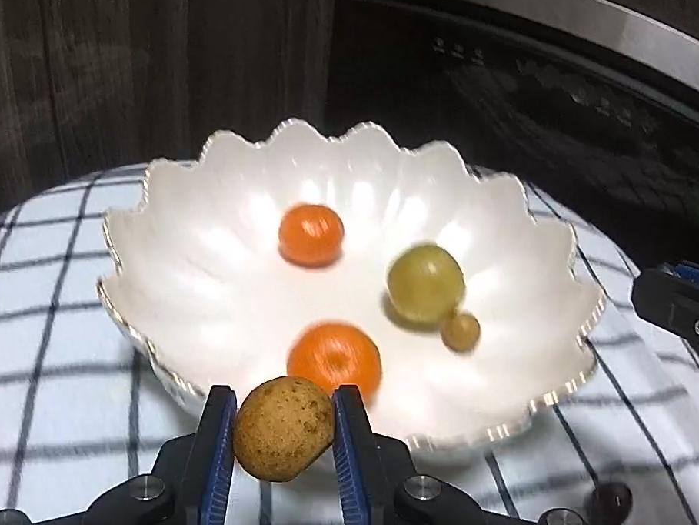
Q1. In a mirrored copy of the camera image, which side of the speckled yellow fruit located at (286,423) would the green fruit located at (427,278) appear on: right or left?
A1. left

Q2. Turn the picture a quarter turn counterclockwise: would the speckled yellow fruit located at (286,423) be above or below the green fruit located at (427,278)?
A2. below

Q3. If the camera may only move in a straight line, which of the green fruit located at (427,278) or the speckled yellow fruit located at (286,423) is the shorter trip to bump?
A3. the speckled yellow fruit

